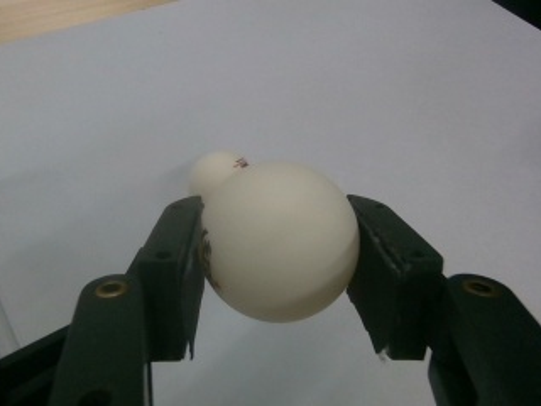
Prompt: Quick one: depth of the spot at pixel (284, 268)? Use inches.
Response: 2.8

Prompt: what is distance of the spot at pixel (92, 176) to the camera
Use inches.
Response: 8.5

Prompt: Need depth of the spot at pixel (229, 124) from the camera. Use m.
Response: 0.266

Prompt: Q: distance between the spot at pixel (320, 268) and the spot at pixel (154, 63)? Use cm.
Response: 26.4

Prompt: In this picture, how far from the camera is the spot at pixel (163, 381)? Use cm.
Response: 16.8

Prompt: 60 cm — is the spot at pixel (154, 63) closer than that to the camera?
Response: yes

